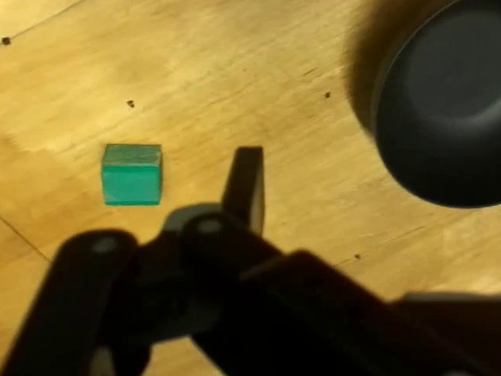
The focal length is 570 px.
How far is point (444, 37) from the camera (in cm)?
40.9
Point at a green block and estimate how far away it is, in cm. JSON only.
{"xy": [131, 177], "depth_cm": 41.6}
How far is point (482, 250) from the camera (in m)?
0.519
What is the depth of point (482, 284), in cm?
54.1
